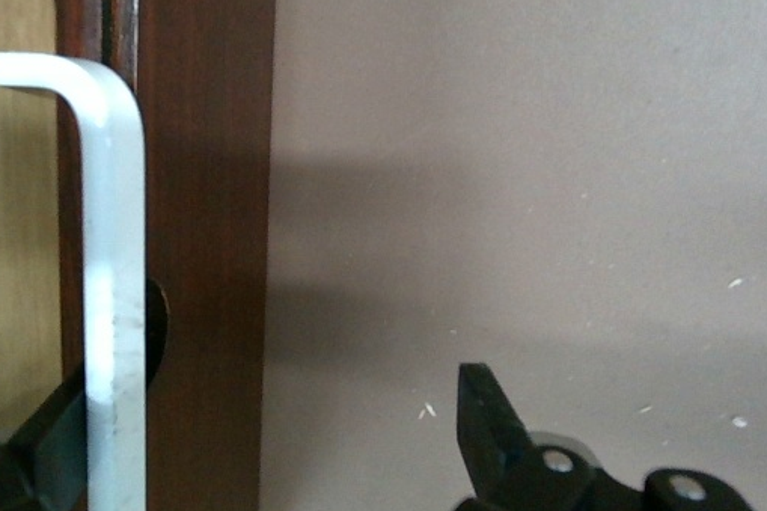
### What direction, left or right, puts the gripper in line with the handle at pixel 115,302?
Left for the handle at pixel 115,302.

